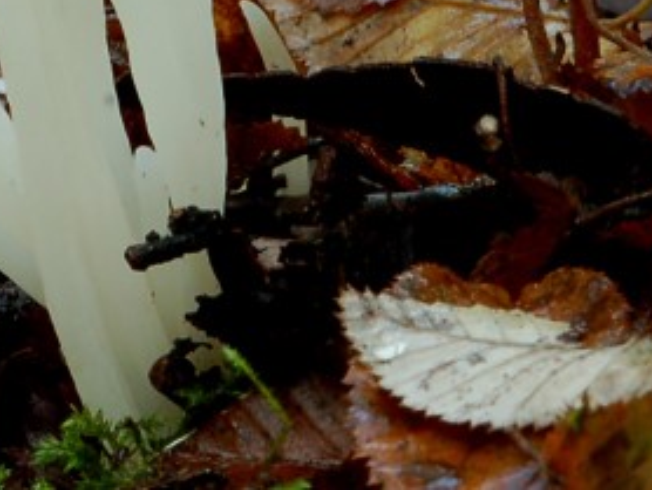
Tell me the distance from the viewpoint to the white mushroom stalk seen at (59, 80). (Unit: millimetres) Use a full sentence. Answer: The estimated depth of the white mushroom stalk seen at (59, 80) from the camera is 187 millimetres.
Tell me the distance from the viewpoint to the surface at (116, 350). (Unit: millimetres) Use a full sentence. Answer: The estimated depth of the surface at (116, 350) from the camera is 194 millimetres.
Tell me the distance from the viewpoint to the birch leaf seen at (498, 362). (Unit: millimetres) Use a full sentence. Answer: The estimated depth of the birch leaf seen at (498, 362) from the camera is 178 millimetres.
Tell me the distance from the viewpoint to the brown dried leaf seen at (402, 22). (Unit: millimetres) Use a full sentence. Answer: The estimated depth of the brown dried leaf seen at (402, 22) from the camera is 238 millimetres.
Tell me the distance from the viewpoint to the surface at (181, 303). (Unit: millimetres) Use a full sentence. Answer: The estimated depth of the surface at (181, 303) from the camera is 194 millimetres.
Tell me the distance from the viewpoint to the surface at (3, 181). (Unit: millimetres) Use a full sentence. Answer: The estimated depth of the surface at (3, 181) from the camera is 192 millimetres.
